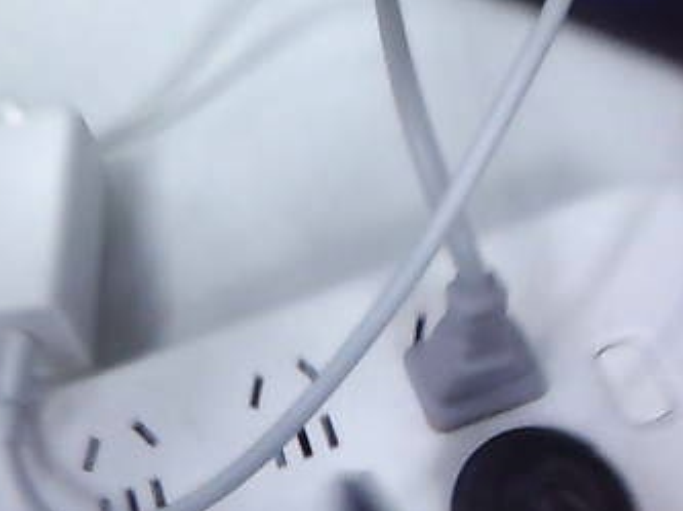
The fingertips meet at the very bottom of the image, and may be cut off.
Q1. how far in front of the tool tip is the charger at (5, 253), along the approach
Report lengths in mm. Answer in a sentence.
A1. Along where the gripper points, the separation between its tips and the charger at (5, 253) is 126 millimetres.

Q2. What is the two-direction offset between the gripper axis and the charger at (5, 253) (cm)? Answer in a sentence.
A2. The alignment correction needed for the charger at (5, 253) in the end effector's frame is 5.5 centimetres left and 7.3 centimetres down.

